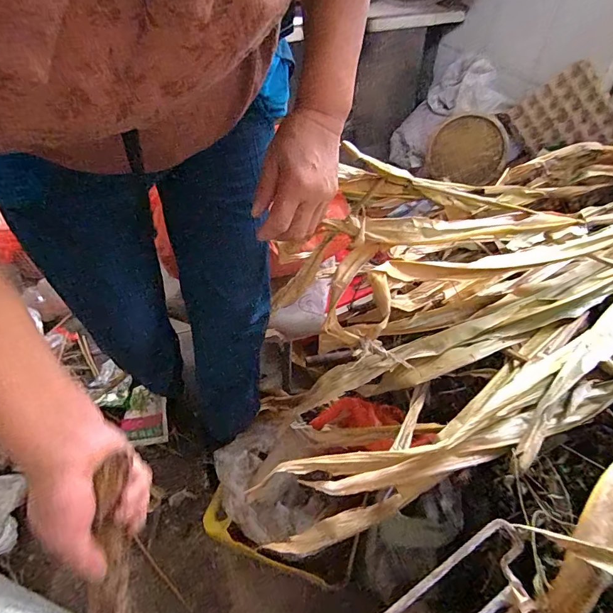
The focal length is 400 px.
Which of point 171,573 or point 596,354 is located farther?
point 171,573

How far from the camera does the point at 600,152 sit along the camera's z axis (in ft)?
3.150

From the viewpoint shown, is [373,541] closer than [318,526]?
No

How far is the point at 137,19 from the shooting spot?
210 millimetres

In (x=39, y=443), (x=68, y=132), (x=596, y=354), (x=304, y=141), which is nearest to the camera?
(x=68, y=132)

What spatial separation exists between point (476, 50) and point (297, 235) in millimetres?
1541

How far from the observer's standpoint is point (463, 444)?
1.362ft

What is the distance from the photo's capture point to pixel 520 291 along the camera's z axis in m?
0.673

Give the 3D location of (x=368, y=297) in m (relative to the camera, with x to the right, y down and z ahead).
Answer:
(0.141, -0.023, 0.894)

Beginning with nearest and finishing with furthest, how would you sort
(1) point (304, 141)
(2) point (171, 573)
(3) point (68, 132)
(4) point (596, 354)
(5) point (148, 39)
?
1. (5) point (148, 39)
2. (3) point (68, 132)
3. (1) point (304, 141)
4. (4) point (596, 354)
5. (2) point (171, 573)

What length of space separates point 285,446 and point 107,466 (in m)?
0.469

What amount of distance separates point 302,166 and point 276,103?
16.2 centimetres

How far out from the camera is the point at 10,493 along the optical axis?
0.840 metres

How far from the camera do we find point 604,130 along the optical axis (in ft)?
3.835

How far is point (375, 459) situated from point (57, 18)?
0.379 meters

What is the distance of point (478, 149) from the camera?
1.452 meters

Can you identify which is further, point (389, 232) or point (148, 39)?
point (389, 232)

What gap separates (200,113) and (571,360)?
495mm

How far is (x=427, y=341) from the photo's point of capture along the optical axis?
569mm

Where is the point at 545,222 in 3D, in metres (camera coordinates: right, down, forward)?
(0.375, -0.133, 0.599)

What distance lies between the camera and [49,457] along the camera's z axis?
0.318 meters

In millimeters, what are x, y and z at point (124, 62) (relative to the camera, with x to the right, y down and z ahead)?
(-103, -139, 225)

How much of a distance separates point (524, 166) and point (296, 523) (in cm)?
90.7
